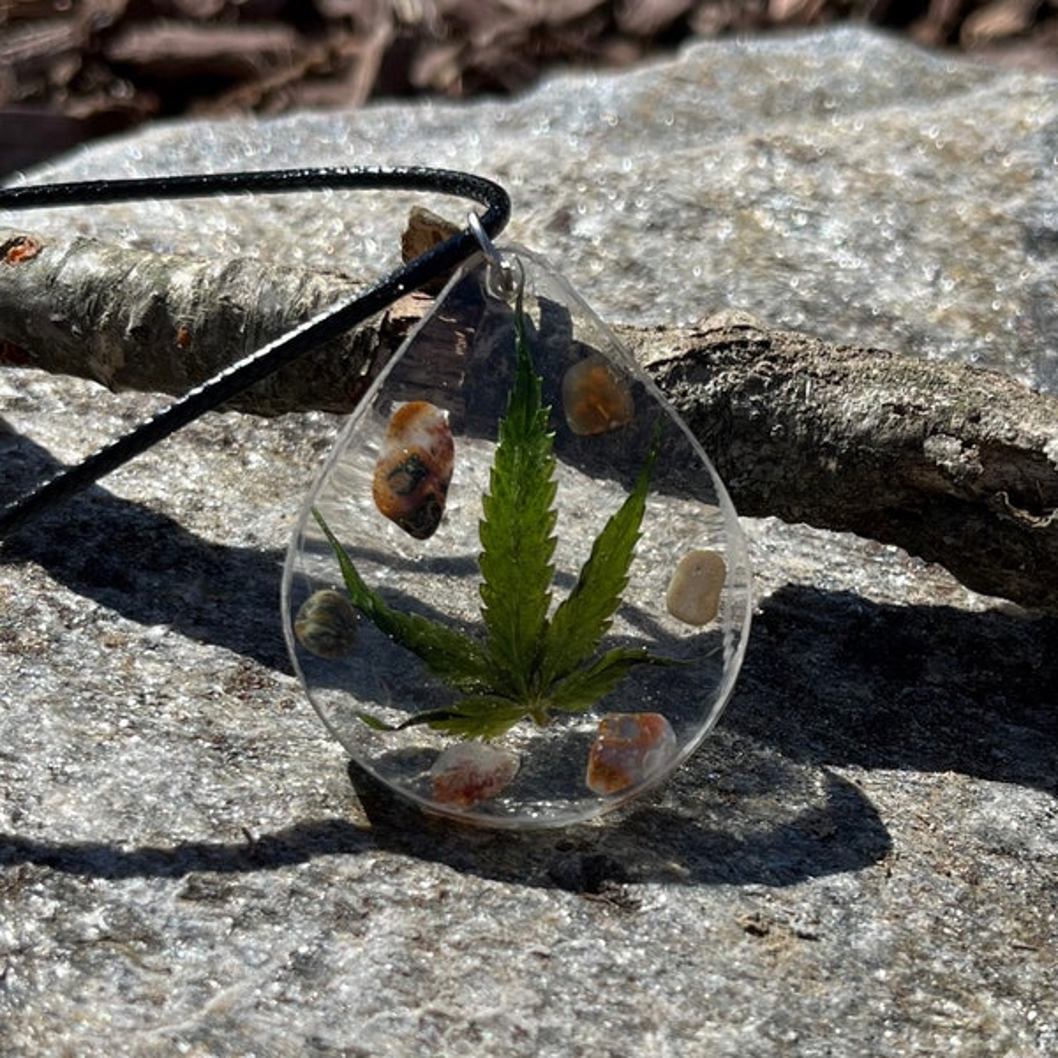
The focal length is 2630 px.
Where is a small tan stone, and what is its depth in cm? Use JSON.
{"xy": [697, 588], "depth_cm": 22.8}
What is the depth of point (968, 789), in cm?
23.0
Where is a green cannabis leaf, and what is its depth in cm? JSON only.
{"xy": [521, 589], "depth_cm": 22.2}
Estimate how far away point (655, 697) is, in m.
0.224
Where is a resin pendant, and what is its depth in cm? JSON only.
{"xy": [515, 565], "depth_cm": 22.2}
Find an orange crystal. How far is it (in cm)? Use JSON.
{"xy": [628, 750], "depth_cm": 21.7}
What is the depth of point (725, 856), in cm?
21.7
